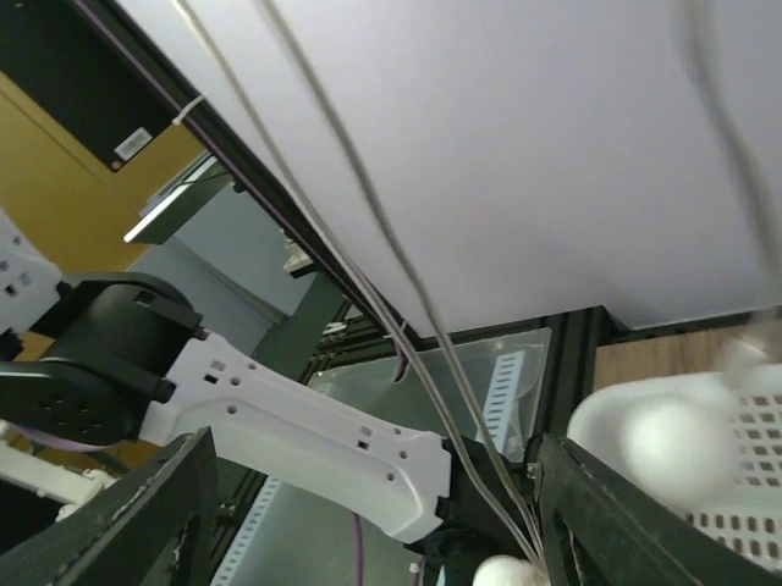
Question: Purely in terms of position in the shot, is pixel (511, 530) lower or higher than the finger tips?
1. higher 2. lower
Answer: 2

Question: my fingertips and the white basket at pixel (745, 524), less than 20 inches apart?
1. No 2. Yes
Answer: 2

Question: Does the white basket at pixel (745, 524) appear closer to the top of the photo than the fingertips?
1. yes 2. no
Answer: 2

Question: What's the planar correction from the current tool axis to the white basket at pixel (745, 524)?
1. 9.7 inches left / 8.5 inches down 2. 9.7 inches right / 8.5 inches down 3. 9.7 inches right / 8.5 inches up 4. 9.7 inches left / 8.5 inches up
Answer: 2

